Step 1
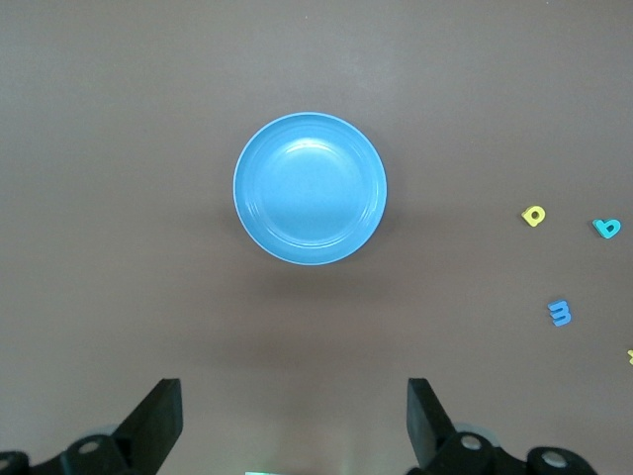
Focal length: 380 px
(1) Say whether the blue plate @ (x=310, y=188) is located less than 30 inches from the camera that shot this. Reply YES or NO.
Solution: YES
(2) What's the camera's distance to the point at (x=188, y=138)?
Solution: around 19.7 inches
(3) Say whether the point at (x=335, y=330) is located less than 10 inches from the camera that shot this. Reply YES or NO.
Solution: NO
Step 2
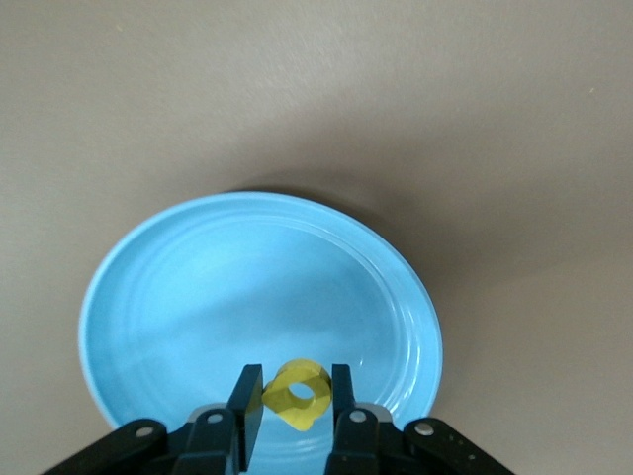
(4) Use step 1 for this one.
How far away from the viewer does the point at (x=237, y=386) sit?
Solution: around 23.6 inches
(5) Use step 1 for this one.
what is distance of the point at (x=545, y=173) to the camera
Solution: around 19.8 inches
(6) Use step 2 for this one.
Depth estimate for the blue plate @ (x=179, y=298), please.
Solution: around 8.6 inches
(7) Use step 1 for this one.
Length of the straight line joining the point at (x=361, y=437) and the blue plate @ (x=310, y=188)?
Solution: around 16.2 inches
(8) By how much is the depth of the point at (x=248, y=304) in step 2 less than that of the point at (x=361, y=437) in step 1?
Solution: 15.8 inches
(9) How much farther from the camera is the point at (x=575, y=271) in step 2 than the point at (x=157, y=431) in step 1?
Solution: 3.5 inches
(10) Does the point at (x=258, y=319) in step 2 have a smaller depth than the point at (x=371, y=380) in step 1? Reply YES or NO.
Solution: YES
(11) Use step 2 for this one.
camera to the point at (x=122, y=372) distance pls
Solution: around 8.7 inches
